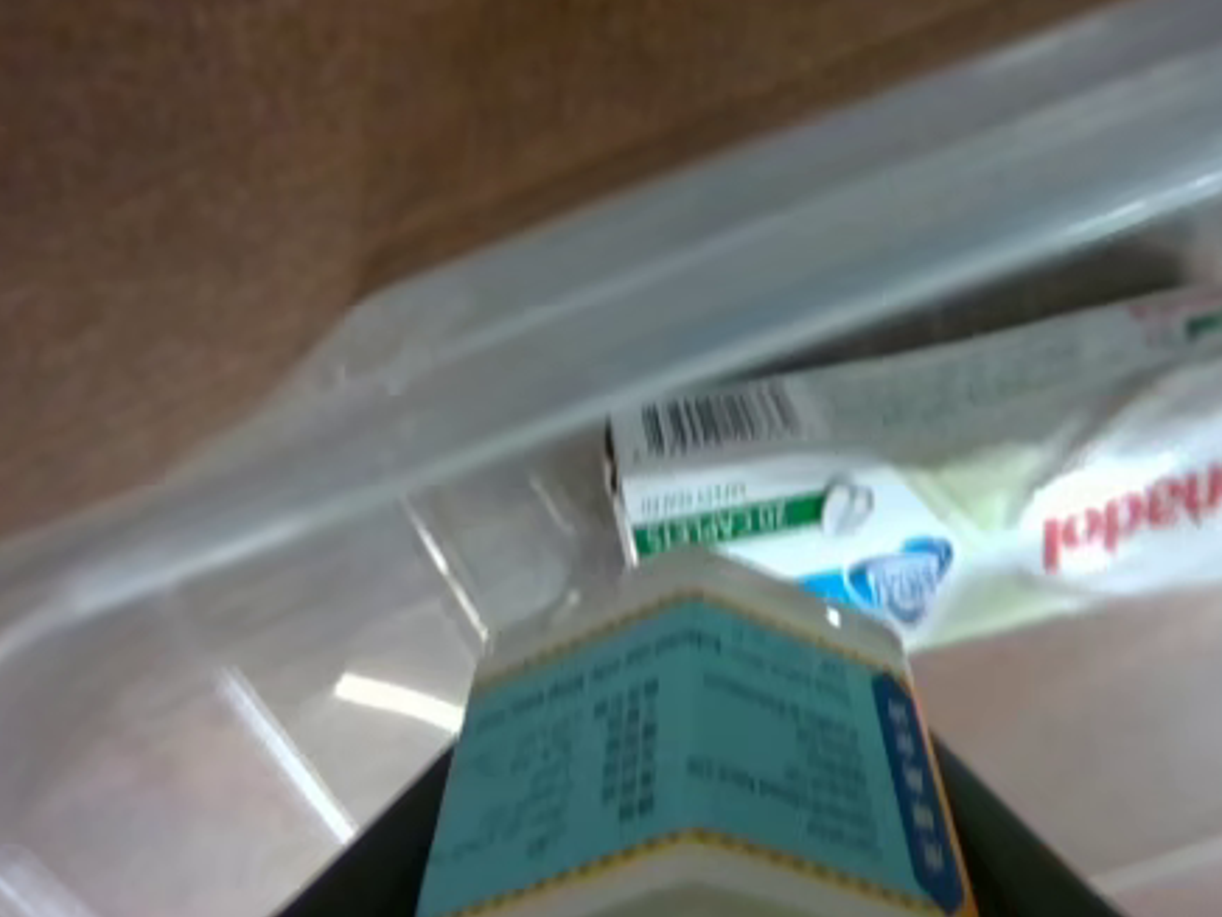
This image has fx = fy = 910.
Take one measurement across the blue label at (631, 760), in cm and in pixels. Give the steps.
Real size ≈ 3.9 cm
Edges: (454, 764), (925, 754)
Size in the image = √((925 − 454)² + (764 − 754)²) = 471 px
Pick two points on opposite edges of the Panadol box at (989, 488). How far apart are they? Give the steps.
Real size ≈ 5.1 cm
Edges: (959, 342), (1018, 622)
Size in the image = √((1018 − 959)² + (622 − 342)²) = 286 px
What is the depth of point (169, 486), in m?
0.176
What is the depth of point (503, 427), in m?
0.177
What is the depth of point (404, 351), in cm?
16.9
